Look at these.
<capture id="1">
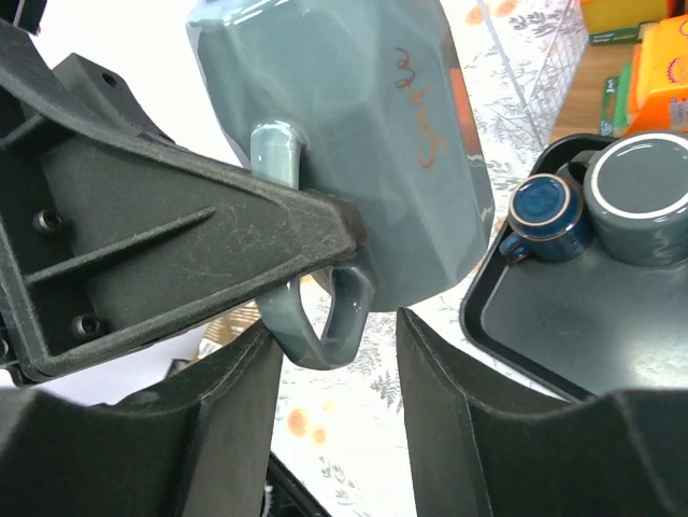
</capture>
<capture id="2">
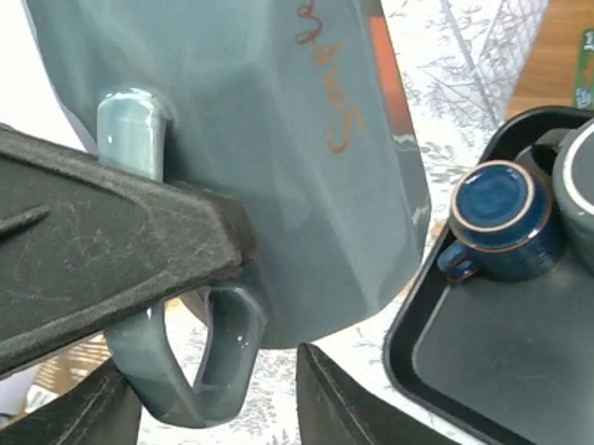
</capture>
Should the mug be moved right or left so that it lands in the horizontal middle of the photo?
Left

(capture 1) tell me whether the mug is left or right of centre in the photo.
Right

